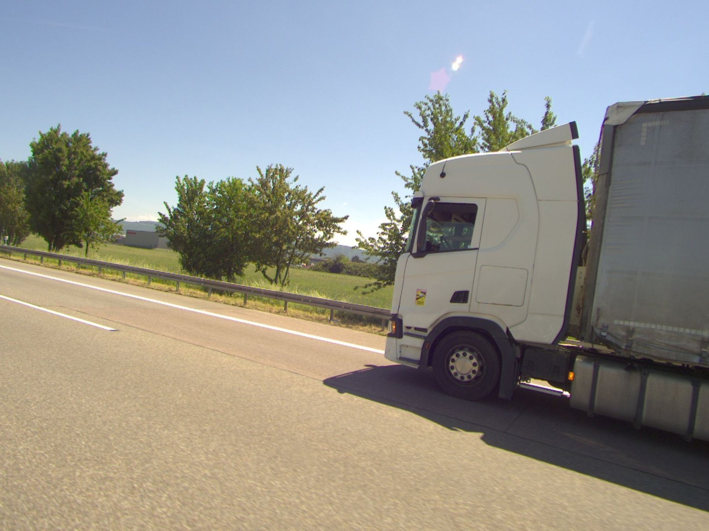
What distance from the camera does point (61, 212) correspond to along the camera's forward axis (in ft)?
107

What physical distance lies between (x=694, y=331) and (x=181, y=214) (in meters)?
24.9

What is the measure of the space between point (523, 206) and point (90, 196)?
112 feet

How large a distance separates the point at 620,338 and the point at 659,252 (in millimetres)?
1430

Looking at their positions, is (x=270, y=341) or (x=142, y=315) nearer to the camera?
(x=270, y=341)

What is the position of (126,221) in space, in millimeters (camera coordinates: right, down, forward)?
(-17909, -3367, 33661)

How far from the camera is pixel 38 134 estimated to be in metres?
33.7

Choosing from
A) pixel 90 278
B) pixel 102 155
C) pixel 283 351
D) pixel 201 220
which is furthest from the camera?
pixel 102 155

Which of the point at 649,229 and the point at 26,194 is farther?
the point at 26,194

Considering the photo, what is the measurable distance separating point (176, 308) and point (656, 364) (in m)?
11.7

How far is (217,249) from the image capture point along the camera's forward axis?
23949 mm

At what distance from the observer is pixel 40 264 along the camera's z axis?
2413 centimetres

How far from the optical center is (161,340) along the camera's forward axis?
767cm

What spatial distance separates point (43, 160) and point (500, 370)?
123 ft

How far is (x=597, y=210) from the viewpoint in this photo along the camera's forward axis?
5.83 m

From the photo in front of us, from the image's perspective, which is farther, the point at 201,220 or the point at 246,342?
the point at 201,220

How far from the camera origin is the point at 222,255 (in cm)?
2451

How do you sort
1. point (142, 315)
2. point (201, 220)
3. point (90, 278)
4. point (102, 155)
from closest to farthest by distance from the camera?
point (142, 315) < point (90, 278) < point (201, 220) < point (102, 155)

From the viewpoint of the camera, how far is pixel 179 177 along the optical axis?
26.6 m

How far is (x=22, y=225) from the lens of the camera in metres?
35.4

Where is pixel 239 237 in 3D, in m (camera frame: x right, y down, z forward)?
(-5.83, -1.36, 22.02)

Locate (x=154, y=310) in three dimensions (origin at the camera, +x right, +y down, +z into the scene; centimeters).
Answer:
(-543, 119, 1164)

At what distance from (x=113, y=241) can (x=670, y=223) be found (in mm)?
37943
